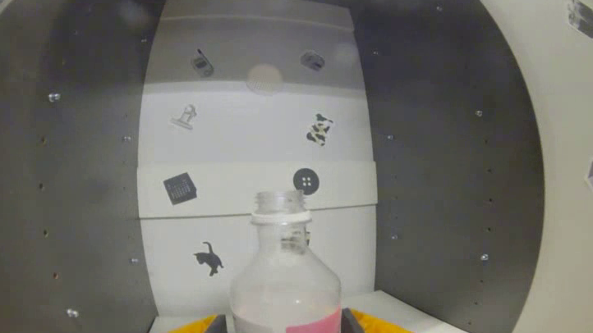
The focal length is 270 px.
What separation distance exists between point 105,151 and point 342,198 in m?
0.33

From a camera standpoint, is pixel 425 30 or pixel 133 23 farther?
pixel 425 30

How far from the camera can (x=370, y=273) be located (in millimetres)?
399

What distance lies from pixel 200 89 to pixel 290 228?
318 mm

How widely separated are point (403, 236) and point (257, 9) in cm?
51.2

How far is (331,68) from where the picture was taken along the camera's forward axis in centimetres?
43.2

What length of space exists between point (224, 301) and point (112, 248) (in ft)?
0.64

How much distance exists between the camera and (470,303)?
209 mm

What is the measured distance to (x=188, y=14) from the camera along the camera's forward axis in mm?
373

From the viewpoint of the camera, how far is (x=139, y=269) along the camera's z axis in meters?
0.27

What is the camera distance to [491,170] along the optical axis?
0.21 m

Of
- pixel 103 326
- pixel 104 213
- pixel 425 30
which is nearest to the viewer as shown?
pixel 103 326

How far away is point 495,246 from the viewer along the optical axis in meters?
0.20

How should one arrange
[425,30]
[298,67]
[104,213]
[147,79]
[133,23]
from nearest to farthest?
[104,213], [133,23], [425,30], [147,79], [298,67]

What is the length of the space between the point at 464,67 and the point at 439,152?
0.396ft

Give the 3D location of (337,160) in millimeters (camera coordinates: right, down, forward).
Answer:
(65, -11, 405)

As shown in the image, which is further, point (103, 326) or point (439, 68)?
point (439, 68)

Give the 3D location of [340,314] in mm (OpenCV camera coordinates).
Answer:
(25, 91, 121)

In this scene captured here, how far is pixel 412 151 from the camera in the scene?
0.33 meters

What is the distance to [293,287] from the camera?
4.50 inches

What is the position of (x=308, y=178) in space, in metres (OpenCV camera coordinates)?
(0.018, 0.020, 0.386)

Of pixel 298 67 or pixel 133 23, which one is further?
pixel 298 67

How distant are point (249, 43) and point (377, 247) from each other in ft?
1.47
